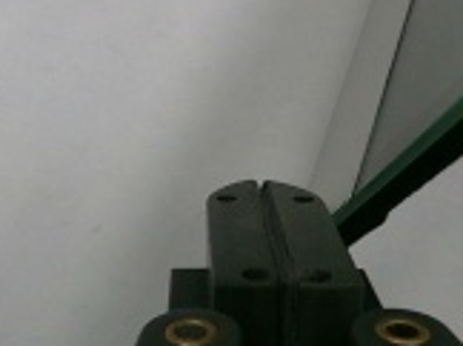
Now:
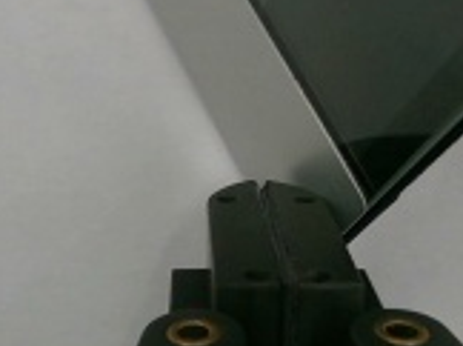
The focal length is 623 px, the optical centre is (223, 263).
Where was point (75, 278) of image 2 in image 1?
[455, 276]
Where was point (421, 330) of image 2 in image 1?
on the gripper
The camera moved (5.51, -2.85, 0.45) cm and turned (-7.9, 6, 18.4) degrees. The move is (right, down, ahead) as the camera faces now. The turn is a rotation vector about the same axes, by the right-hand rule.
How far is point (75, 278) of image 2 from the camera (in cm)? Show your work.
Same point in image 1: (455, 276)
Lens distortion: small
With the camera's turn undone = (455, 276) rotated by (7.9, -6, -18.4) degrees = (366, 129)
Shift in x = 366 - 75 = 291 px
Pixels from centre = 366 - 223 = 143 px
Depth = (focal length * move right - pixels from centre * move ahead) / shift = (623 * 5.51 - 143 * 0.45) / 291 = (3432.73 - 64.35) / 291 = 3368.38 / 291 = 11.6 cm
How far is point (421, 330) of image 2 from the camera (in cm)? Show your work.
Same point in image 1: it moves with the camera, so can't triangulate
Depth ~ 7.7 cm
